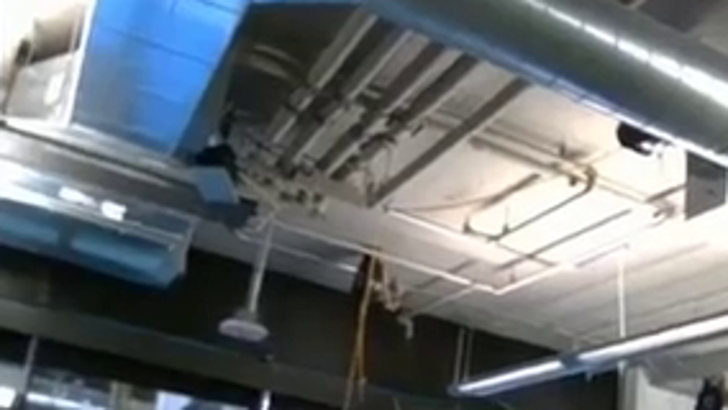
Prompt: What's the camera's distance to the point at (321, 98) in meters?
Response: 3.84

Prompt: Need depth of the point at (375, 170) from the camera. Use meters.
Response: 4.26

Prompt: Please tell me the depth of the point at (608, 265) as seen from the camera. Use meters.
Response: 4.55

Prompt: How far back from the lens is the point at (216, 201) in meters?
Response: 4.35

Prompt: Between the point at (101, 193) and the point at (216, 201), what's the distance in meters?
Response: 0.61

